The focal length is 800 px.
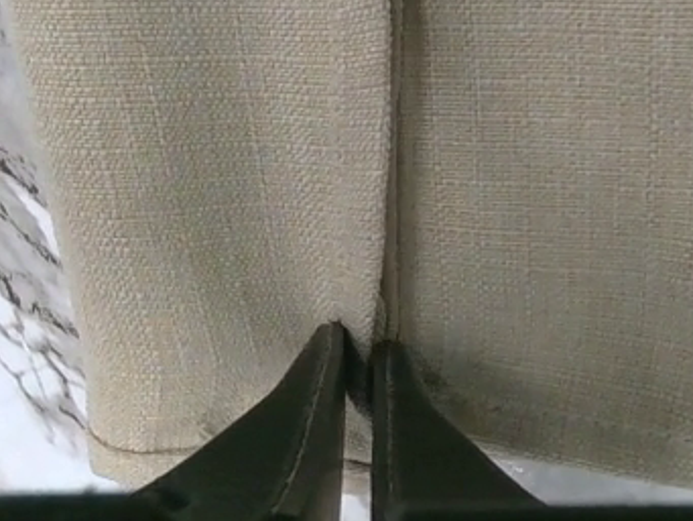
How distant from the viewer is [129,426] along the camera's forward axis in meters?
0.17

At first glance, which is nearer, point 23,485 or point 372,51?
point 372,51

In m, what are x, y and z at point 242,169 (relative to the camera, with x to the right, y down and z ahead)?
(-0.019, -0.016, 0.146)

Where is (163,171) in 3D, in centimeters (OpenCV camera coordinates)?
(-3.3, -1.6, 14.8)

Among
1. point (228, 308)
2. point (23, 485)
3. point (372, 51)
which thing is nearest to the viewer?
point (372, 51)

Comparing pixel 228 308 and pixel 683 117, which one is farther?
pixel 228 308

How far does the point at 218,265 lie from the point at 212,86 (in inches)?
1.34

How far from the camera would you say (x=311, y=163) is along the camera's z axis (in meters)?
0.14

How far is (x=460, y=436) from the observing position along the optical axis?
0.307 feet

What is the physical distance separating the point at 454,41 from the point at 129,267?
7.6 cm

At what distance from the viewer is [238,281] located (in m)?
0.15

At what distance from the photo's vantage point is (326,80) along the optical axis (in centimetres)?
13.5

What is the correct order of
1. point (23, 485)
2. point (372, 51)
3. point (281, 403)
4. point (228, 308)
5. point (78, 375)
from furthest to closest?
point (23, 485)
point (78, 375)
point (228, 308)
point (372, 51)
point (281, 403)

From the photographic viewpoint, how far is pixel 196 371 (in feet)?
0.54

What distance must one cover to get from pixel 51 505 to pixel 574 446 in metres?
0.12

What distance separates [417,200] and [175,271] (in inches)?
1.98

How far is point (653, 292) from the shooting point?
0.420ft

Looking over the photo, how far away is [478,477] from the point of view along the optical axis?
0.267 feet

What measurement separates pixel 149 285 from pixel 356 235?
0.04 metres

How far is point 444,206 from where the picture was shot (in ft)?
0.45

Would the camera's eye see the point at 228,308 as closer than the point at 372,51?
No

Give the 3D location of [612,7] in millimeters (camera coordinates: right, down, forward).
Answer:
(39, -37, 114)

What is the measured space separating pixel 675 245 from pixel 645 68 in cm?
2.9
